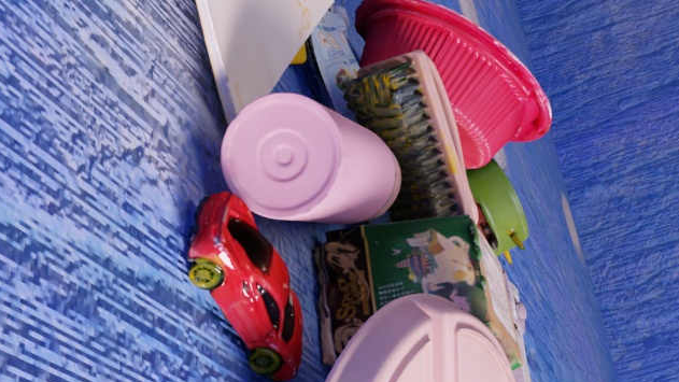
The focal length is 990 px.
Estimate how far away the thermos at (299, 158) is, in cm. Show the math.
Opposite edges: (220, 161), (397, 161)
Physical size across the line of sight ~ 10.7 cm
Size in pixels = 397 - 220 = 177 px
Depth = focal length * physical size / size in pixels = 990 * 10.7 / 177 = 59.8 cm
